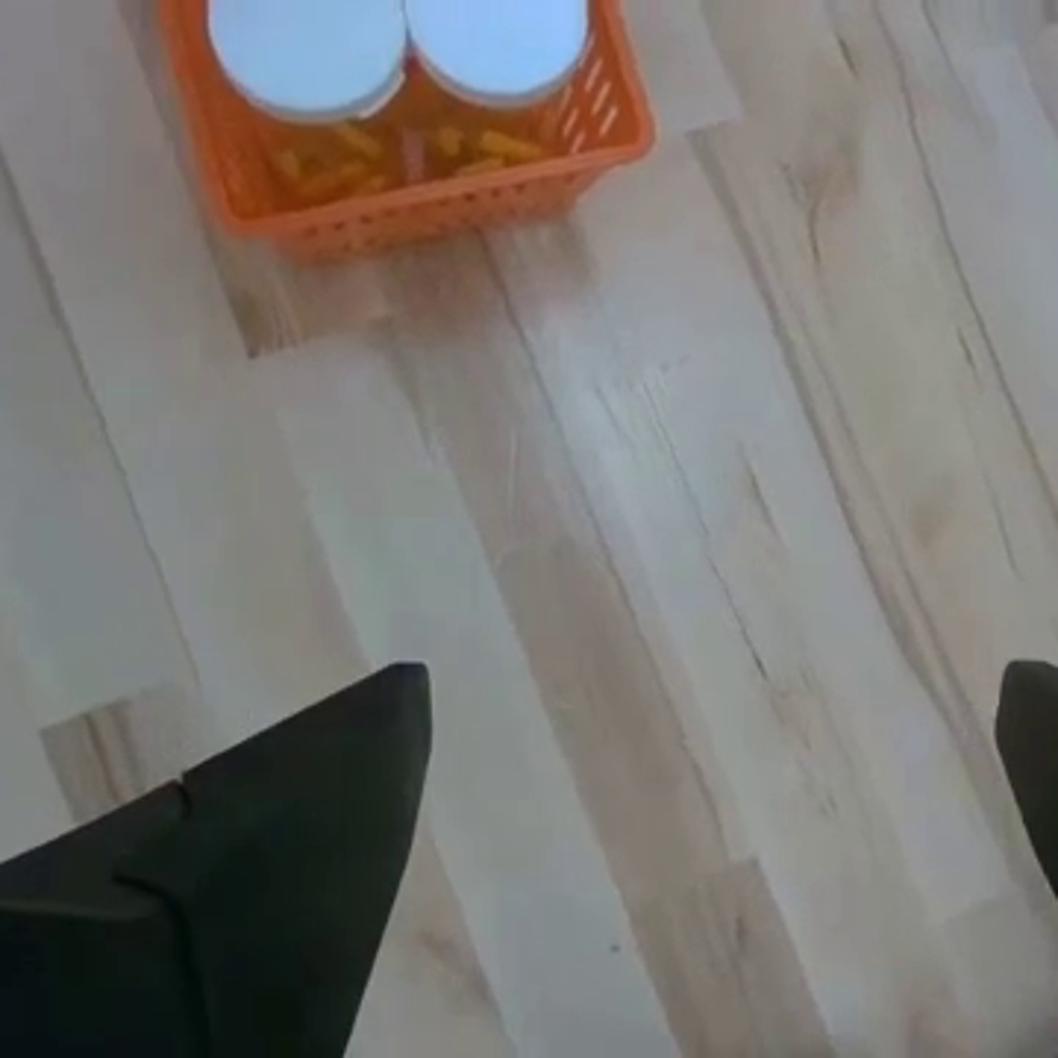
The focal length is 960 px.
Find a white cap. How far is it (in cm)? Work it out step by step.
Location: (312, 54)
Edges: (218, 61), (404, 61)
Apparent size = 404 - 218 = 186 px
Real size ≈ 4.2 cm
Depth = focal length × real size / apparent size = 960 × 4.2 / 186 = 21.7 cm
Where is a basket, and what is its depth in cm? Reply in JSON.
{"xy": [595, 127], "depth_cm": 27.0}
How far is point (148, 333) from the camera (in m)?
0.276
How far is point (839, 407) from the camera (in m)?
0.312
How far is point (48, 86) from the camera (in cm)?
27.8
